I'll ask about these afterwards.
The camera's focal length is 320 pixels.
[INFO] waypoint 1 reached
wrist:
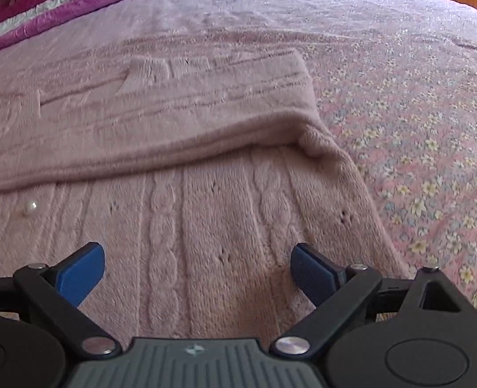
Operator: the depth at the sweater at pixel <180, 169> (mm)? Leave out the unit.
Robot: 227
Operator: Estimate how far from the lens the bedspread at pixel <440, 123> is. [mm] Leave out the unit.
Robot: 234
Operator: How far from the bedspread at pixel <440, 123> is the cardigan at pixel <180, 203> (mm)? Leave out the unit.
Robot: 218
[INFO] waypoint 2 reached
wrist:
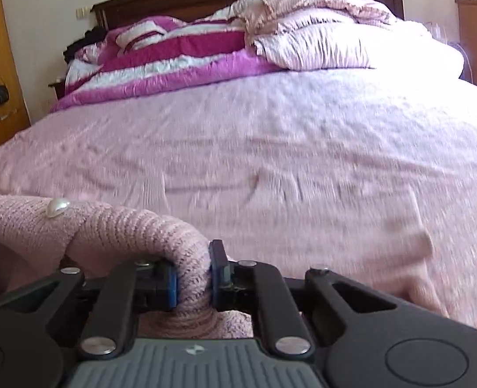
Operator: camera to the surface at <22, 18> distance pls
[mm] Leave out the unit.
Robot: 1941
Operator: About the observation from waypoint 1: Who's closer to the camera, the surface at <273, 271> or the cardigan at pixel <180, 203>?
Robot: surface at <273, 271>
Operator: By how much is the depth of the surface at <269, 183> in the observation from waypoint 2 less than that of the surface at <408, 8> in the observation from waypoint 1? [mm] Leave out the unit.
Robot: 102
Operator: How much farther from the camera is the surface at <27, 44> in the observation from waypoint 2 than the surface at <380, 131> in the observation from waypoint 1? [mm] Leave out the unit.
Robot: 1825
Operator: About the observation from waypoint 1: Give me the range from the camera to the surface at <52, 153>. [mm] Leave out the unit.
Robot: 253
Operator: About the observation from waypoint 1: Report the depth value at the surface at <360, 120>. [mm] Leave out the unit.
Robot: 250
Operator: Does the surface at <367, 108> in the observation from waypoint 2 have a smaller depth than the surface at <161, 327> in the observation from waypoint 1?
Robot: No
